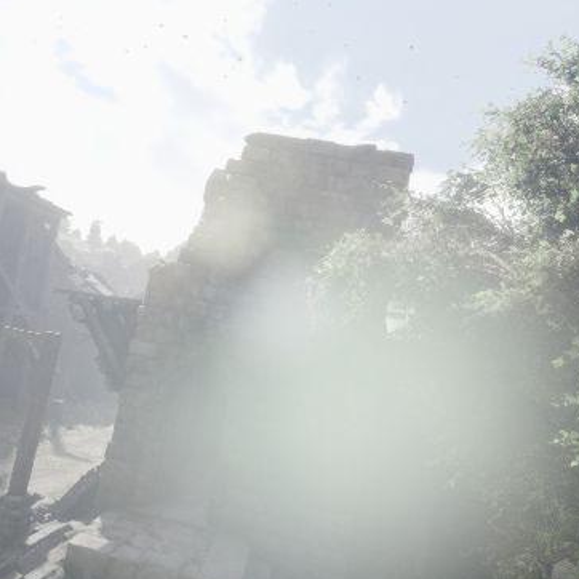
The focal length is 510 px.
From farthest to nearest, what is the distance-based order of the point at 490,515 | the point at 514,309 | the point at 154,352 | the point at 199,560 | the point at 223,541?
the point at 490,515 → the point at 154,352 → the point at 223,541 → the point at 199,560 → the point at 514,309

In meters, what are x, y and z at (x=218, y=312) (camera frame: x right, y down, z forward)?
(-1.81, 0.56, 12.64)

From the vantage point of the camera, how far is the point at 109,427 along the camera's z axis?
26.7 meters

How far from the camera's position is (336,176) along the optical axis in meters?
12.8

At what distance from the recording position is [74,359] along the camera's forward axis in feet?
111

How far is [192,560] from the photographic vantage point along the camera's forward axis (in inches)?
415

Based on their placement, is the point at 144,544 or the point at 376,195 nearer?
the point at 144,544

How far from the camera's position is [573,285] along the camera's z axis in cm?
524

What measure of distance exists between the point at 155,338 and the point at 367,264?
721cm

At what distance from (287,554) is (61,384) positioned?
17.2 meters

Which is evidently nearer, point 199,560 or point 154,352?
point 199,560

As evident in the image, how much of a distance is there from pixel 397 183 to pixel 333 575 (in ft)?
30.4

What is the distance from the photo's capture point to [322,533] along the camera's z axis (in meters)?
12.1

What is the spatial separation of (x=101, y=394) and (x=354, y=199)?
2721 cm

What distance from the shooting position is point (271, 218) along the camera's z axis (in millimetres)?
12807

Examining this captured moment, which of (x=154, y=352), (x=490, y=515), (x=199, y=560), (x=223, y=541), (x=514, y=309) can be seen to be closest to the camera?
(x=514, y=309)

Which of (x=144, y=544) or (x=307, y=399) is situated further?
(x=307, y=399)

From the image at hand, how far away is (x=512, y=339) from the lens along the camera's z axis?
5.98 meters

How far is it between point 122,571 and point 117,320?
7.09m

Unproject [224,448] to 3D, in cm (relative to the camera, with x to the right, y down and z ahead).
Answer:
(-160, 379, 1236)

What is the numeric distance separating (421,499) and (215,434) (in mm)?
7490

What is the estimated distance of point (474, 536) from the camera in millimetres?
16095

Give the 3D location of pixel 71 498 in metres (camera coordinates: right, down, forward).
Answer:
(-5.47, 5.17, 12.63)
